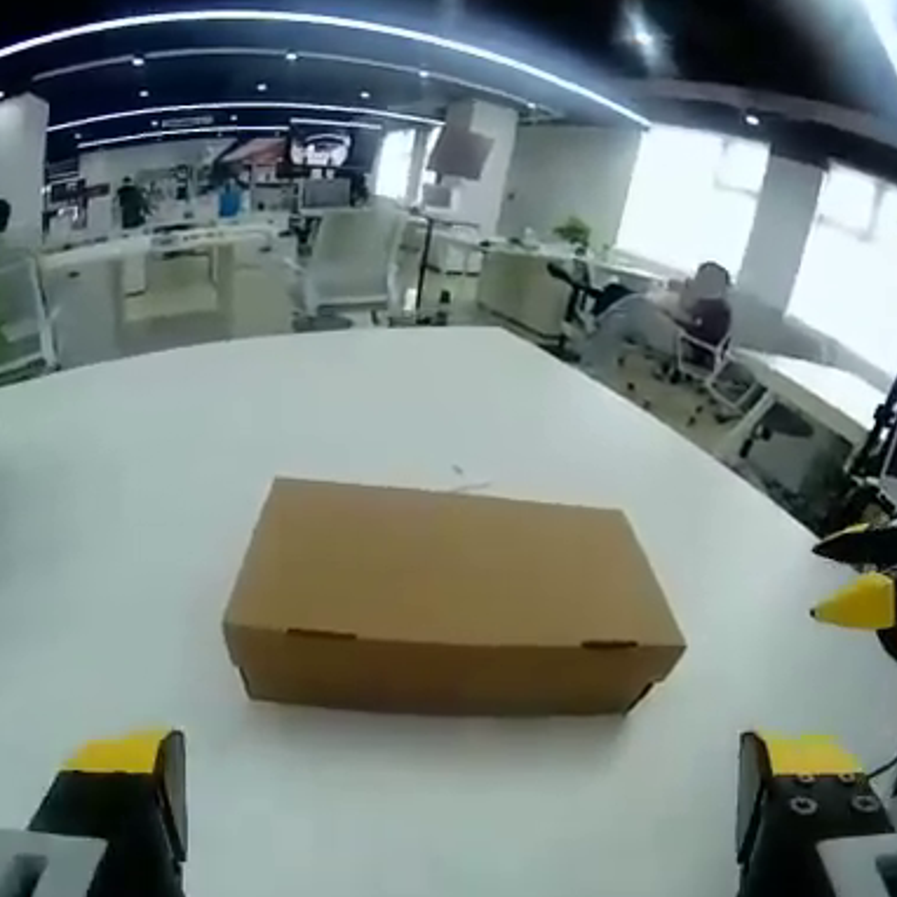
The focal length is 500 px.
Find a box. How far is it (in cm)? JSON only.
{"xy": [381, 597], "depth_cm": 30.6}
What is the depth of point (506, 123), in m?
4.931
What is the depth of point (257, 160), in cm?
440.9
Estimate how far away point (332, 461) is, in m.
0.581
